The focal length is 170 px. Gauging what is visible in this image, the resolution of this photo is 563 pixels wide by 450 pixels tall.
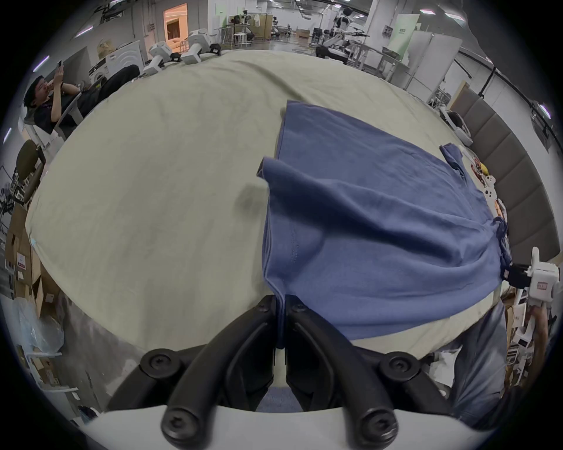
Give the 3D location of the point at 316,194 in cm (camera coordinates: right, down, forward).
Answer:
(3.3, -2.9, 15.1)

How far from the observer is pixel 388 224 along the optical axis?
0.17m

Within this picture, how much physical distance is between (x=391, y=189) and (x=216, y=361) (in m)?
0.25

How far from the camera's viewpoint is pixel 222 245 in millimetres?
129

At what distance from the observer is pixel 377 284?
0.15m

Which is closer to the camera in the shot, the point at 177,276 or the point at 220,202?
the point at 177,276

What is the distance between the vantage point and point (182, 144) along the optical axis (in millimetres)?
170

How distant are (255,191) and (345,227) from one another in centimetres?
9.8

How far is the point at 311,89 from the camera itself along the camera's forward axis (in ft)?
0.92

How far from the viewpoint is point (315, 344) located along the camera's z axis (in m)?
0.06

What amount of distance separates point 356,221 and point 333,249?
39mm

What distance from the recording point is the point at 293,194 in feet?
0.50

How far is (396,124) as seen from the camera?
27.9cm

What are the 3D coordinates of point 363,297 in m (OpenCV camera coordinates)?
(0.085, 0.075, 0.150)

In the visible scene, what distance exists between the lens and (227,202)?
14.3cm

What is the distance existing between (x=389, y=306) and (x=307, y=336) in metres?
0.14

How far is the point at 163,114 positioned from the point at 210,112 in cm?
10.0

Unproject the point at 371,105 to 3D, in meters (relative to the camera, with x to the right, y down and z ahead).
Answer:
(0.222, -0.300, 0.302)

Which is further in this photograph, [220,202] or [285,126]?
[285,126]

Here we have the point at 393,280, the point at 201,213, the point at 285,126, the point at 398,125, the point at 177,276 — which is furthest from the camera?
the point at 398,125

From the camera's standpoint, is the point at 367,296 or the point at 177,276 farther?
the point at 367,296

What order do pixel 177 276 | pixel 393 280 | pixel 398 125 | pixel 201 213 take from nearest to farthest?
pixel 177 276, pixel 201 213, pixel 393 280, pixel 398 125

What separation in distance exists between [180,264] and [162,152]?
0.15 meters
